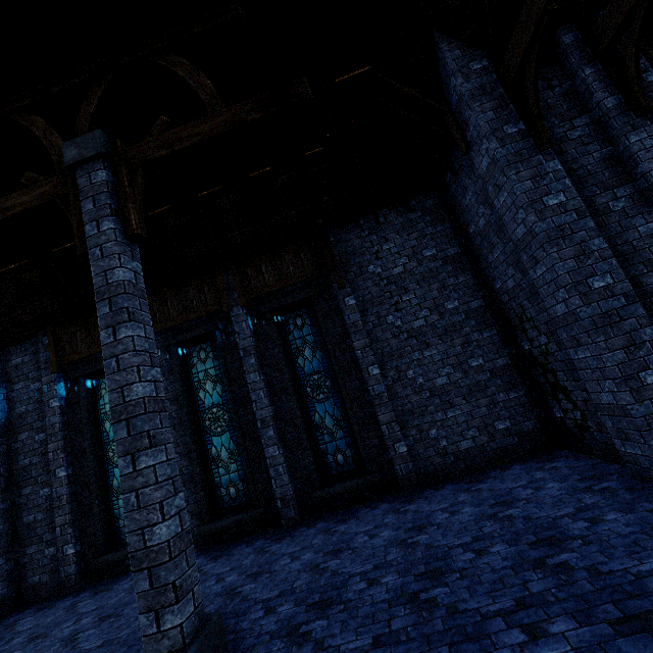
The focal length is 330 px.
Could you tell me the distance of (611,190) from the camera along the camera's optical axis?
5469 millimetres

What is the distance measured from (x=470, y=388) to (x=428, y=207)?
4.98 meters

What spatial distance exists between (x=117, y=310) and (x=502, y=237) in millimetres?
7150

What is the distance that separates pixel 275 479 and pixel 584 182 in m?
8.80

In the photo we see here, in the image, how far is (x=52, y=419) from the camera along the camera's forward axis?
930cm

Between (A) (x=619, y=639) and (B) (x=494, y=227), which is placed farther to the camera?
(B) (x=494, y=227)

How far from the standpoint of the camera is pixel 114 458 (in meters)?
9.34

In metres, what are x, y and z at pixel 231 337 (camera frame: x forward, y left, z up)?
(9.34, 2.73, -0.31)

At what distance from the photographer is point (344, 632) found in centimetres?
365

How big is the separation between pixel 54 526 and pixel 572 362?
42.6 feet

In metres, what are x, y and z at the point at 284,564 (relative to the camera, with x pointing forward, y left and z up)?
(5.90, 0.76, -4.30)

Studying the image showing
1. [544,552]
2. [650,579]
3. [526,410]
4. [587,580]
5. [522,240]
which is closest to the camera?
[650,579]

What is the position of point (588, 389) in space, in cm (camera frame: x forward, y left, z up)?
(533, -427, -102)

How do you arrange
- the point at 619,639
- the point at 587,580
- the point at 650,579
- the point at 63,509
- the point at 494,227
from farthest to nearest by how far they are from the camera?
the point at 63,509, the point at 494,227, the point at 587,580, the point at 650,579, the point at 619,639

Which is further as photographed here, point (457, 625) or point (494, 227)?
point (494, 227)

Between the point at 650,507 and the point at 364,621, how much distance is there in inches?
151

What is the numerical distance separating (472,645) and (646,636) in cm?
132

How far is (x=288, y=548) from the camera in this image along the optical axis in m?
6.60

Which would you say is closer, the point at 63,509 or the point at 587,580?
the point at 587,580

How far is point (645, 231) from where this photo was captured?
207 inches

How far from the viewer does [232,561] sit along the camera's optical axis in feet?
22.5

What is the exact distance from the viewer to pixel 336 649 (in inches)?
135

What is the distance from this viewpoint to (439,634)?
10.5 ft
